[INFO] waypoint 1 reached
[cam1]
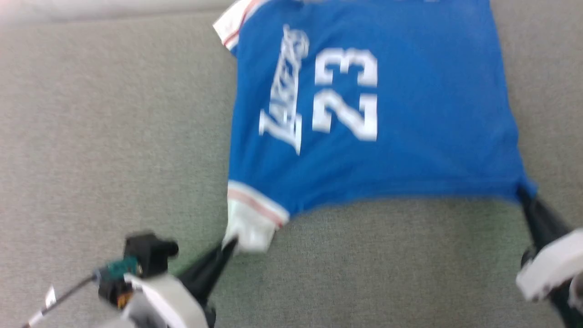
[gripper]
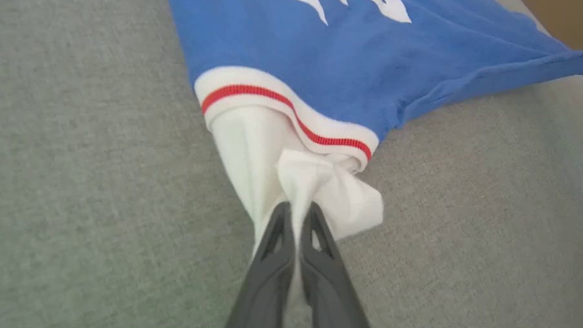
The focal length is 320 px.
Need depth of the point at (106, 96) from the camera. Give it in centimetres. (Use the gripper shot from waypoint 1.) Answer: 13 cm
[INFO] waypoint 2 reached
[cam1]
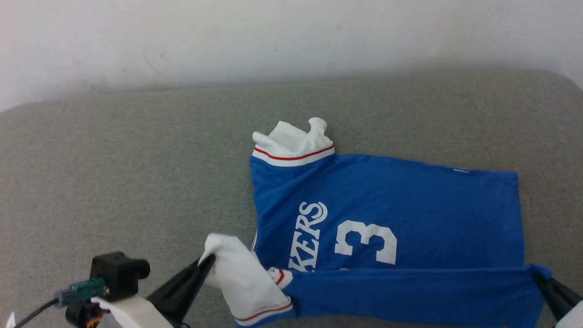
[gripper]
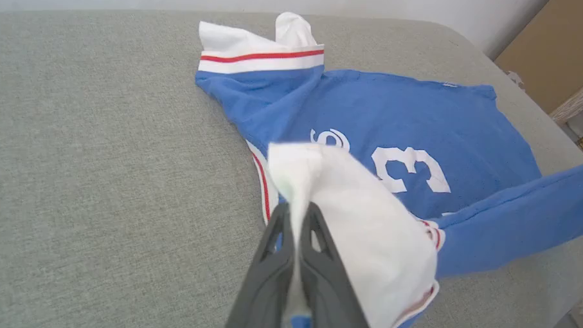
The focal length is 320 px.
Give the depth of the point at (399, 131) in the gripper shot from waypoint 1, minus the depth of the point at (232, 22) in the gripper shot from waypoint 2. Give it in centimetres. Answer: -22 cm
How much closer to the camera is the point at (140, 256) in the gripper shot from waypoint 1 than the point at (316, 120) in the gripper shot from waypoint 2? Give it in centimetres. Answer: 20 cm
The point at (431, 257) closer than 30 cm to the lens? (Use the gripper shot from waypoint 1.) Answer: Yes
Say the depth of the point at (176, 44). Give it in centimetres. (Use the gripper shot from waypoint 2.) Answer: 34 cm
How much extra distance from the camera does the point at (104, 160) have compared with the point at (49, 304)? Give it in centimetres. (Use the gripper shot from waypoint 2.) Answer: 6 cm
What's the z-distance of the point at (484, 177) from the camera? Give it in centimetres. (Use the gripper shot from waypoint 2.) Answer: 34 cm
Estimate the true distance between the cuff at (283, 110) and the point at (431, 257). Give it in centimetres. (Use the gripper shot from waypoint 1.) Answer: 11 cm
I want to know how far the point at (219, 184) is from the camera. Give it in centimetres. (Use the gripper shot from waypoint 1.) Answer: 13 cm
